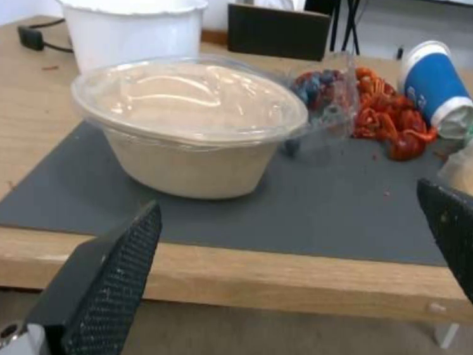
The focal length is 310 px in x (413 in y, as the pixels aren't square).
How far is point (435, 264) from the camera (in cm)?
25.6
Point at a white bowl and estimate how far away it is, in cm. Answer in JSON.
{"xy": [119, 25], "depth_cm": 41.3}
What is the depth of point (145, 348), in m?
1.01
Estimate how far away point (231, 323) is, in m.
1.11
